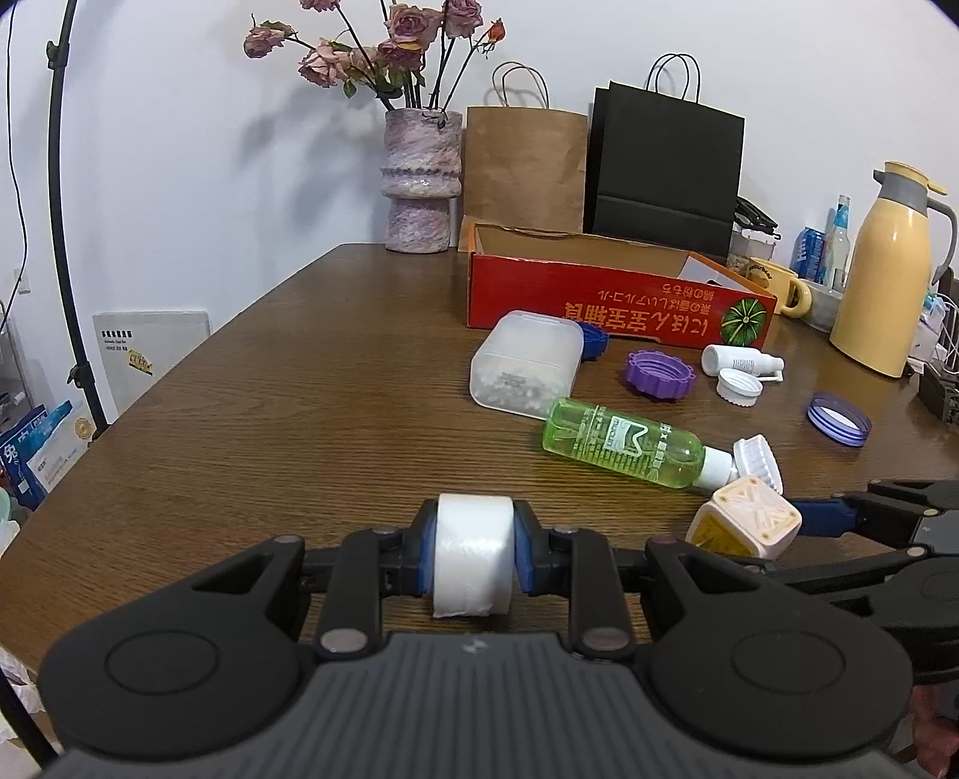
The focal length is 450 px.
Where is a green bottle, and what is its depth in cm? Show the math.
Position in the image: (637, 447)
Opposite edges: (634, 476), (651, 420)
Size in the image = sqrt((651 - 634)**2 + (476 - 420)**2) = 59 px
Physical size ~ 3.1 cm
Distance = focal length * physical size / size in the image = 450 * 3.1 / 59 = 23.6 cm
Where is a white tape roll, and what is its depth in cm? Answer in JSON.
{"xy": [474, 525], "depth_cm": 12.9}
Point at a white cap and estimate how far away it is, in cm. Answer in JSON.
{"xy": [737, 388], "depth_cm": 31.9}
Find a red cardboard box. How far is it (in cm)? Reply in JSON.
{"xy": [637, 290], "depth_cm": 39.3}
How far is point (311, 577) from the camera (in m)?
0.09
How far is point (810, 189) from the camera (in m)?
0.69
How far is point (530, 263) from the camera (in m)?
0.38
